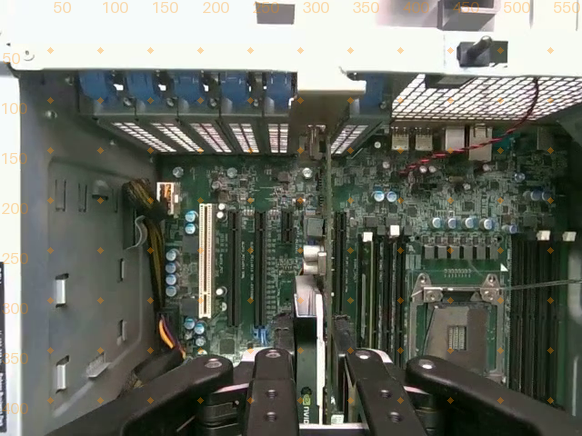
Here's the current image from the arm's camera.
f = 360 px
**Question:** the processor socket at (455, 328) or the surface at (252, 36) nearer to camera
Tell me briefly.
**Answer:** The nearer one is the surface at (252, 36).

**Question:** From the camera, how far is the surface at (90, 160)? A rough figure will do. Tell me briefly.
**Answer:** The depth is 0.18 m.

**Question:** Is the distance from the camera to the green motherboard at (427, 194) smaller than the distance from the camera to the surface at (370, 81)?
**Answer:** no

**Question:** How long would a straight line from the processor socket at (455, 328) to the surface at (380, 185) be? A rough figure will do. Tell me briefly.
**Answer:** I'd say 0.13 m.

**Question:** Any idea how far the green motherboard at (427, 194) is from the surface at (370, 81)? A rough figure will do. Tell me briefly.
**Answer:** roughly 0.15 m

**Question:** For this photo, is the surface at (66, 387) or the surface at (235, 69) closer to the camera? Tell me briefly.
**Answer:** The surface at (235, 69) is closest.

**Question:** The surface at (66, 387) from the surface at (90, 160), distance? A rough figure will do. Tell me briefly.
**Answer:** It's about 0.11 m.

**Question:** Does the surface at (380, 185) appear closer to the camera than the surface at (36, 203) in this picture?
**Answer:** no

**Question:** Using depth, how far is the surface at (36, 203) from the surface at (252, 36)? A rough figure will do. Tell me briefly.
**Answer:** Around 0.11 m, point to point.

